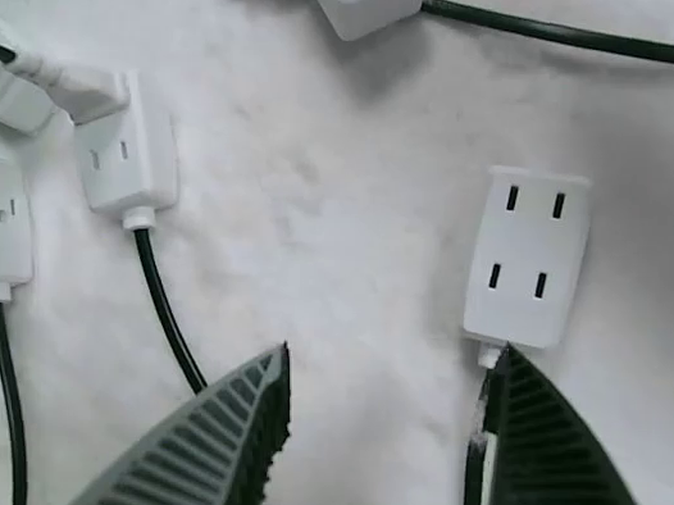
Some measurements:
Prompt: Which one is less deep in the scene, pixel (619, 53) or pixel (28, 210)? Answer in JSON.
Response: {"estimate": "pixel (619, 53)"}

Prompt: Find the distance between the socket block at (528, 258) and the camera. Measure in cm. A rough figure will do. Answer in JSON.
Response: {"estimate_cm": 16}

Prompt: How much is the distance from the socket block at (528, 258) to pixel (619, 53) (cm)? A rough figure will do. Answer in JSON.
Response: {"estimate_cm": 6}

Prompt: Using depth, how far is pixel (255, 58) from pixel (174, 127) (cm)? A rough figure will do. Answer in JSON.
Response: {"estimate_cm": 4}

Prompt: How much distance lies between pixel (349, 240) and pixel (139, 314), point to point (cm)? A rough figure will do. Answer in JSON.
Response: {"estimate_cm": 8}

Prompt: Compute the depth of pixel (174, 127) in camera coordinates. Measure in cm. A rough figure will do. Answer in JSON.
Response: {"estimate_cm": 20}

